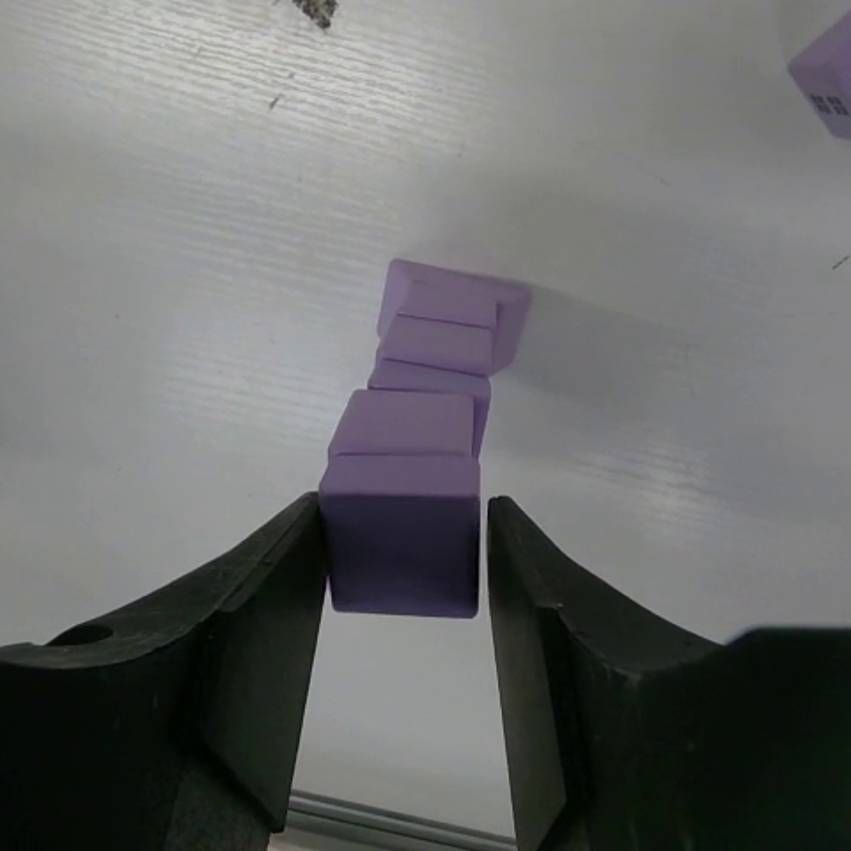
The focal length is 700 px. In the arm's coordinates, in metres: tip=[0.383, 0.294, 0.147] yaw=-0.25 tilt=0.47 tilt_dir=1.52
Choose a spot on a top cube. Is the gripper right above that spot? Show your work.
Top cube: at (403, 532)
Going straight down, the gripper lands at: (405, 509)
Offset right in the image ≈ 0.001 m
Offset up in the image ≈ 0.003 m
Image right, in the arm's axes = (cos(yaw), sin(yaw)) = (cos(-0.25), sin(-0.25)) = (0.969, -0.247)
Image up, in the arm's axes = (-sin(yaw), cos(yaw)) = (0.247, 0.969)
Move = offset right * image right + offset up * image up = 0.001 * (0.969, -0.247) + 0.003 * (0.247, 0.969) = (0.002, 0.003) m
Target = tip + move = (0.383, 0.294) + (0.002, 0.003) = (0.385, 0.297) m
Length of the move = sqrt(0.002^2 + 0.003^2) = 0.004 m
Lined up (within 0.02 m)? 0.004 < 0.02, so yes
